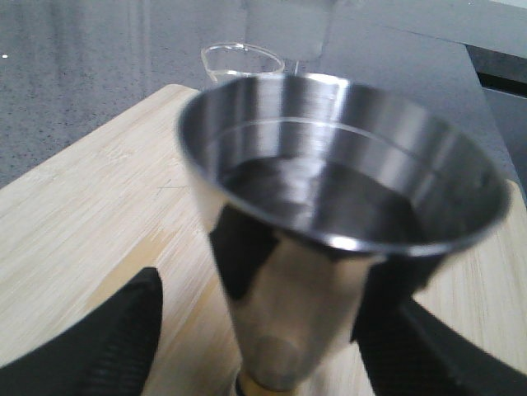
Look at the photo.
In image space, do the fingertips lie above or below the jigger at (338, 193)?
below
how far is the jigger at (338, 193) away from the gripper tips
38 millimetres
